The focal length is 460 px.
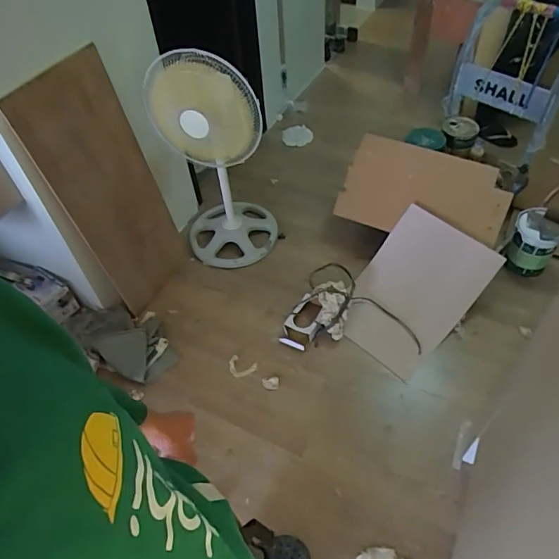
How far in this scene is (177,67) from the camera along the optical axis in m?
1.481

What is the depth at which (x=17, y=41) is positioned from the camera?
1230 millimetres

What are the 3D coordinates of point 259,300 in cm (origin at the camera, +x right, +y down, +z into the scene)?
(-8.4, 9.0, 192.7)

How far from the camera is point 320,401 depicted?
163.7cm

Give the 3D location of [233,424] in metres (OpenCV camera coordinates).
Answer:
(-0.162, 0.508, 1.612)

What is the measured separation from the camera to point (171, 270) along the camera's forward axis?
2.013 metres

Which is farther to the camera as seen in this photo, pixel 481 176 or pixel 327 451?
pixel 481 176

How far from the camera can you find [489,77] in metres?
2.007

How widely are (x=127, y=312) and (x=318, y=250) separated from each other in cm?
86.8

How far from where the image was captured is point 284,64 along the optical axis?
2.638m

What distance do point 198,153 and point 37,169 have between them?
532 mm

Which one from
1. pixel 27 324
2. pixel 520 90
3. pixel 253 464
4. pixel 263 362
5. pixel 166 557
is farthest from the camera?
pixel 520 90

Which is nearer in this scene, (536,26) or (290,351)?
(290,351)

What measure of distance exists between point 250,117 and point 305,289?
2.398 ft

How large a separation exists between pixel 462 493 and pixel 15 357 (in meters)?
1.462

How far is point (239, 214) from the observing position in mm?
2159

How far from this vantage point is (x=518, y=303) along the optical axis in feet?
6.168

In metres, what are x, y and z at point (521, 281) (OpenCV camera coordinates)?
(1.004, 0.010, 1.905)

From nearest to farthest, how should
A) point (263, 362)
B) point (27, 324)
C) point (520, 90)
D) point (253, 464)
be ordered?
point (27, 324) < point (253, 464) < point (263, 362) < point (520, 90)

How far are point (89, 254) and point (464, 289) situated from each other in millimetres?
1411

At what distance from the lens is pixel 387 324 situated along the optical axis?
5.934ft

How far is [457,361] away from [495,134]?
153.9cm

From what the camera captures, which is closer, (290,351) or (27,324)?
(27,324)
